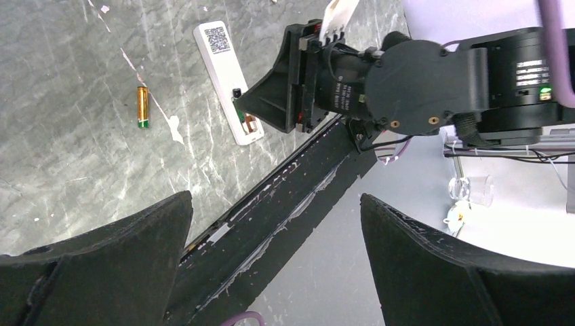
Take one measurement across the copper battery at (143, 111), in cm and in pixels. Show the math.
Real span ≈ 4.3 cm
Edge pixels: (143, 86), (143, 128)
Span in the image = 128 − 86 = 42 px
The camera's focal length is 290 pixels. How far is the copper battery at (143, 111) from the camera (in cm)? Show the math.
Depth = focal length × real span / span in the image = 290 × 4.3 / 42 = 29.7 cm
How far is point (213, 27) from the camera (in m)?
0.34
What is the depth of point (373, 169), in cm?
58.7
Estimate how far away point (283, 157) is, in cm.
43.9
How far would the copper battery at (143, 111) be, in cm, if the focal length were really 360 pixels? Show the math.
Depth = focal length × real span / span in the image = 360 × 4.3 / 42 = 36.9 cm
